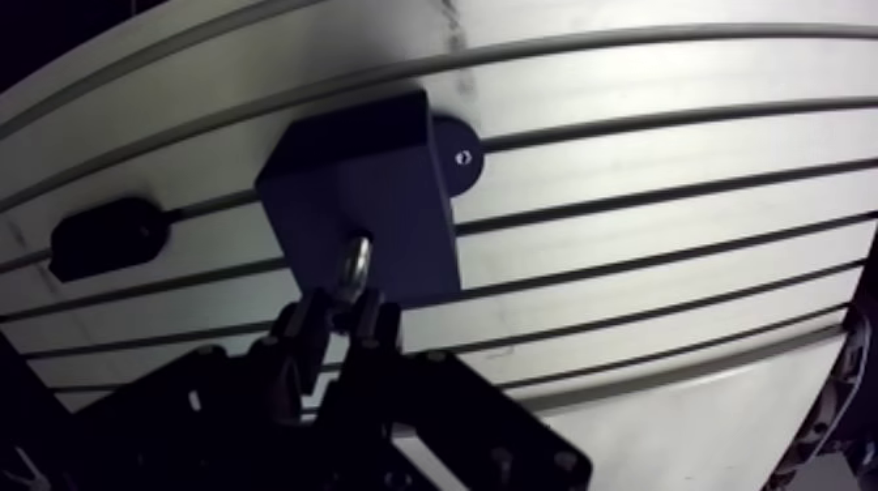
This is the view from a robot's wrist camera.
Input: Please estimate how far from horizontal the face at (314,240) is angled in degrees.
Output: 1 deg.
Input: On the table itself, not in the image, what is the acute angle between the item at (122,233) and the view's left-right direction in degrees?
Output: 7 deg.
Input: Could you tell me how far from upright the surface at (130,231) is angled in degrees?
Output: 78 deg.
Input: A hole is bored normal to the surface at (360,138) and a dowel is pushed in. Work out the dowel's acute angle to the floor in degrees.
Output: 1 deg.
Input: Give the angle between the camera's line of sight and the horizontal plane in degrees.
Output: 55 deg.
